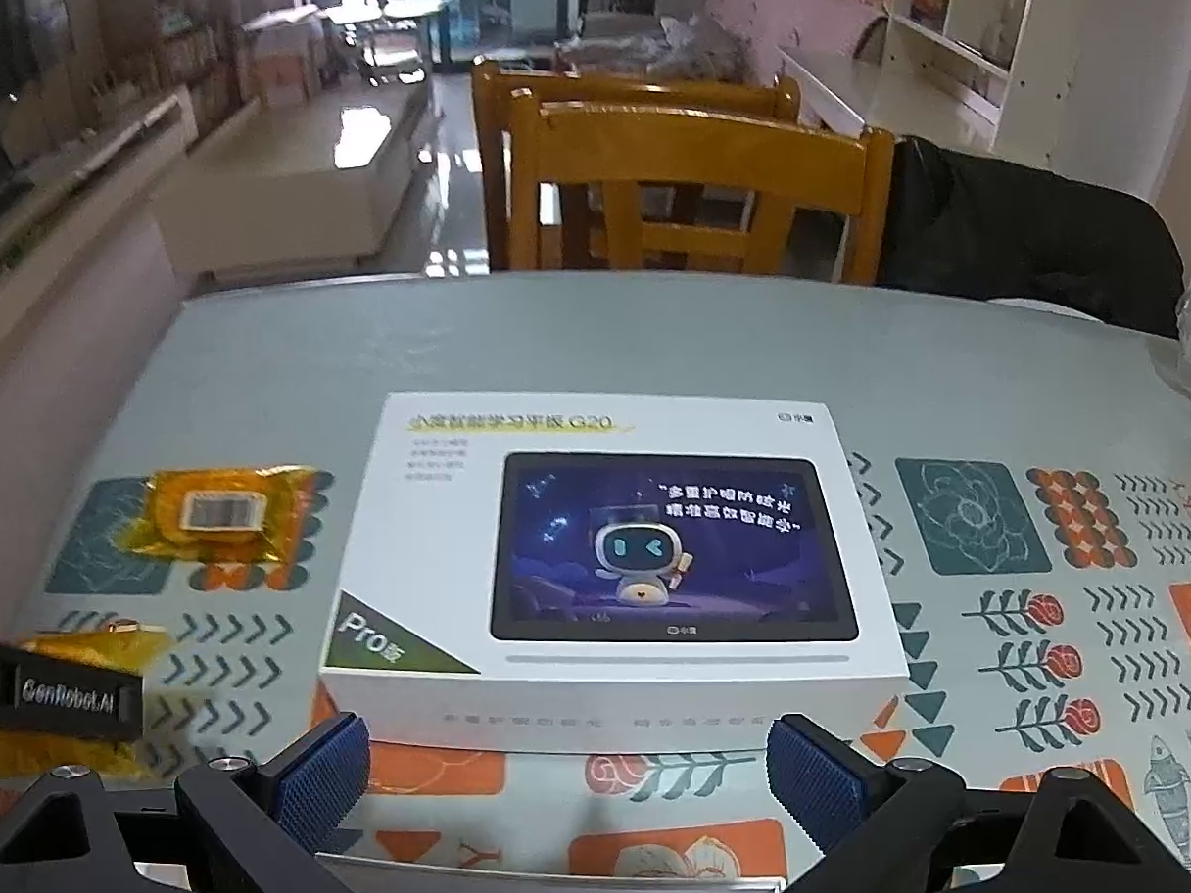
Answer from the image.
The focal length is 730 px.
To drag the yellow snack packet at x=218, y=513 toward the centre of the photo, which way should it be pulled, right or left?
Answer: Right
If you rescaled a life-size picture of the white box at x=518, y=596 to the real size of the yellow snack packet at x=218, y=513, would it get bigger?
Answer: No
